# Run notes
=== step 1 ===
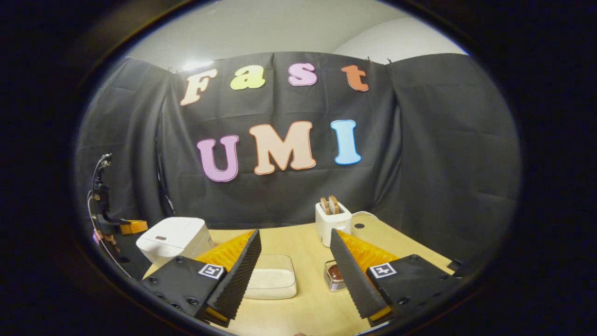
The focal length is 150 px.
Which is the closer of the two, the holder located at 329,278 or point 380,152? holder located at 329,278
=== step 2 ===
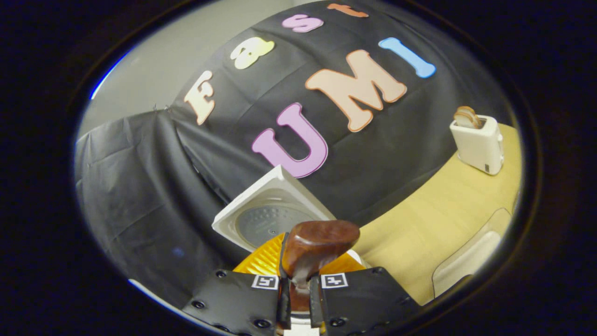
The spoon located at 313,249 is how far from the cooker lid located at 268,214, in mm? 205
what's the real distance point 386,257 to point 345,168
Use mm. 410
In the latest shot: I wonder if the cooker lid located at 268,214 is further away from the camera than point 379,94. no
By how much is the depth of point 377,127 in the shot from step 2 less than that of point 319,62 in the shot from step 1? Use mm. 310
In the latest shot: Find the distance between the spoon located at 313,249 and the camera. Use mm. 57
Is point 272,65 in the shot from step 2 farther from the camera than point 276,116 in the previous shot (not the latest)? no
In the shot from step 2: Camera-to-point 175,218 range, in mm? 501
